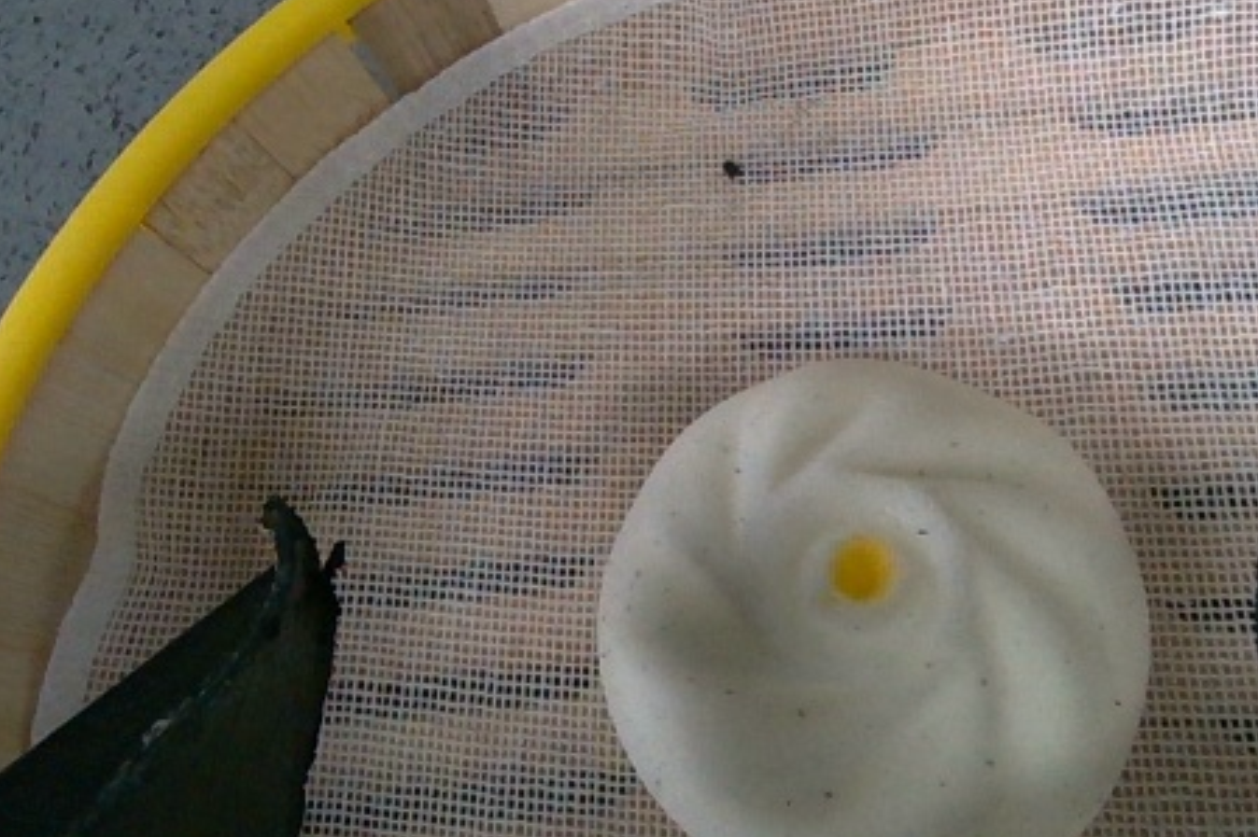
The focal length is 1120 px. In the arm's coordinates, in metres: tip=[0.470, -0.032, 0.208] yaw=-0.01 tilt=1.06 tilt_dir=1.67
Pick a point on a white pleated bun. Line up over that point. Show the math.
White pleated bun: pixel (872, 636)
Going straight down, the gripper lands at: (783, 604)
Gap right in the picture ≈ 0.008 m
Gap up in the picture ≈ -0.004 m
Picture right, in the arm's axes = (cos(yaw), sin(yaw)) = (cos(-0.01), sin(-0.01)) = (1.000, -0.010)
Picture up, in the arm's axes = (-sin(yaw), cos(yaw)) = (0.010, 1.000)
Move = gap right × picture right + gap up × picture up = 0.008 × (1.000, -0.010) + (-0.004) × (0.010, 1.000) = (0.008, -0.004) m
Target = tip + move = (0.470, -0.032) + (0.008, -0.004) = (0.478, -0.036) m
Length of the move = √(0.008² + (-0.004)²) = 0.009 m
Lined up to begin with (within 0.02 m)? 0.009 < 0.02, so yes
